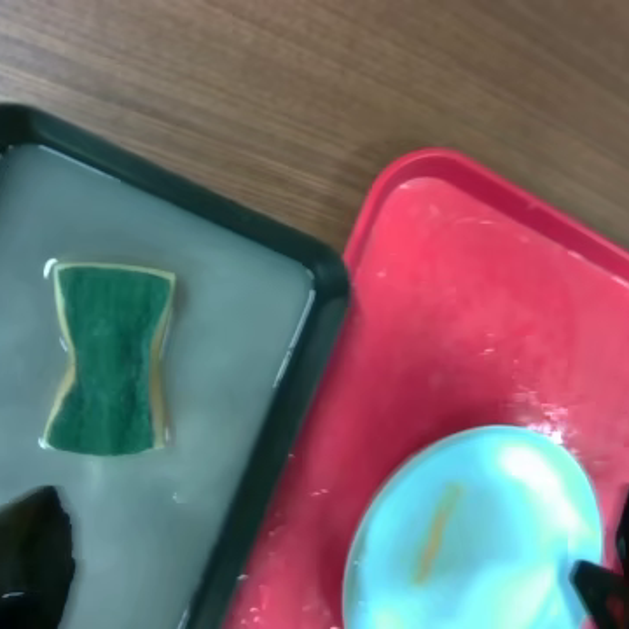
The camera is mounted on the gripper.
Q1. Lateral offset, tool tip to the tray @ [39, 194]? Report lengths in meters. Tell me briefly.
A1. Estimate: 0.148 meters to the left.

Q2. Right or left: which way to slide the gripper toward the white plate @ [477, 532]? Tell me briefly.
A2. That's right.

Q3. If I'm looking through this camera, how far away is the white plate @ [477, 532]? Report lengths in meters. Tell me briefly.
A3. The depth is 0.361 meters.

Q4. How far laterally do the gripper fingers have to travel to be aligned with the green sponge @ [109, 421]? Report lengths in meters. Tell me briefly.
A4. Looks like 0.110 meters to the left.

Q5. How far to go forward till I'm level with the tray @ [39, 194]? Report lengths in meters. Tell me briefly.
A5. 0.200 meters from the fingertips.

